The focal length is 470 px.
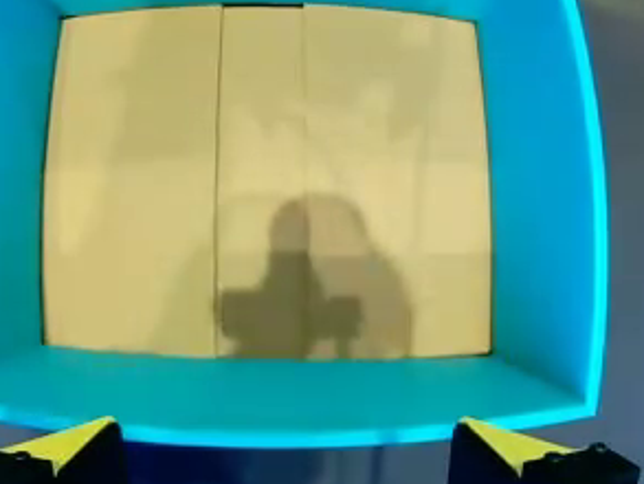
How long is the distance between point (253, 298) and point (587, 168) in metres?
0.238

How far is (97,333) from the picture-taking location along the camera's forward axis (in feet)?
1.062

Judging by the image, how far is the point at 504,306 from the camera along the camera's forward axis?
1.076 ft

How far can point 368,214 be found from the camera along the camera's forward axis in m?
0.342

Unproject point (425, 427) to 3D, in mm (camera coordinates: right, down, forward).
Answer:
(50, 88, 206)

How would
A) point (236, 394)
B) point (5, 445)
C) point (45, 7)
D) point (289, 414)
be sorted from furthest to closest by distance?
point (5, 445), point (45, 7), point (236, 394), point (289, 414)

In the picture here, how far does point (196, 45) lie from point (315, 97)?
0.339 feet

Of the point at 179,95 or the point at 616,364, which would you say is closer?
the point at 179,95

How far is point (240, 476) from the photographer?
33.5 centimetres

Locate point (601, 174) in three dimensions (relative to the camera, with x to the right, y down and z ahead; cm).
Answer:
(15.0, -3.6, 21.6)

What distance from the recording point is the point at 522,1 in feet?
0.878

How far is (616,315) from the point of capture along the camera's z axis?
0.363 m

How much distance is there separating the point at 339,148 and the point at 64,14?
261mm

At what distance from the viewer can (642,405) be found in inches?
14.38

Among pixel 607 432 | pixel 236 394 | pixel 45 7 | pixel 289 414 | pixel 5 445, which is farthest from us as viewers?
pixel 607 432

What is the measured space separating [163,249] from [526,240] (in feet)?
0.847

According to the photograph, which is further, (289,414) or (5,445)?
(5,445)

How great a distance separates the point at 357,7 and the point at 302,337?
0.864 feet

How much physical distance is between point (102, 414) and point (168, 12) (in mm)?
303

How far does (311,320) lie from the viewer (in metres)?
0.337

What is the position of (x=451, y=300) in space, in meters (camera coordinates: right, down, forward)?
(0.100, 0.044, 0.346)

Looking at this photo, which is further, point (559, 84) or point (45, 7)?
point (45, 7)

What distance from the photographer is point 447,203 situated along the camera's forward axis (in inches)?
13.67
